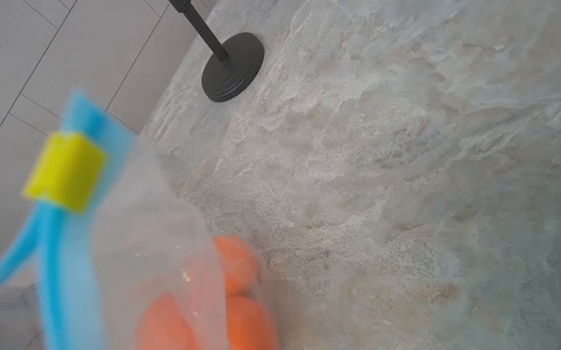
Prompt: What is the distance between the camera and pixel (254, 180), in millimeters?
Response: 386 millimetres.

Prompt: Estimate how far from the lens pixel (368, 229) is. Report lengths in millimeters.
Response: 285 millimetres.

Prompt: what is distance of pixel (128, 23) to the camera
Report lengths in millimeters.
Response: 605 millimetres.

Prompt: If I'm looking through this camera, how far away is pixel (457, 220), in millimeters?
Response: 252 millimetres.

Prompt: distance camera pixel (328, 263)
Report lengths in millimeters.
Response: 288 millimetres.

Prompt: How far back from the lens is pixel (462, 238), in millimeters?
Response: 244 millimetres.

